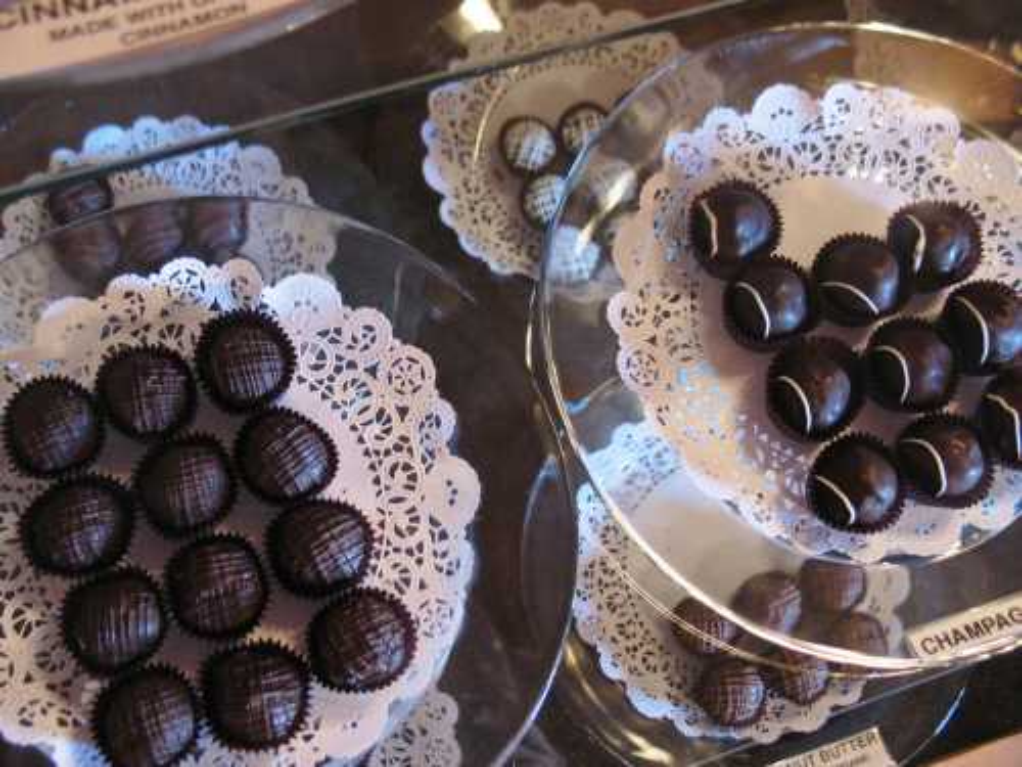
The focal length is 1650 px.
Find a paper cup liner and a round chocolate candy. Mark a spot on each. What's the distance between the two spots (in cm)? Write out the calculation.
Paper cup liner: at (101, 561), depth: about 53.3 cm
Round chocolate candy: at (256, 696), depth: about 51.6 cm
Difference in the image plane: about 6.6 cm
Depth difference = 53.3 - 51.6 = 1.7 cm
Total distance = sqrt(difference in the image plane^2 + depth difference^2) = sqrt(6.6^2 + 1.7^2) = 6.8 cm
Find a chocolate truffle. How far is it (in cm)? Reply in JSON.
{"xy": [78, 526], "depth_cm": 52.6}
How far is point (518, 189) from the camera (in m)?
0.648
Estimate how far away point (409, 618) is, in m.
0.537
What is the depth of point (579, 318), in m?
0.570
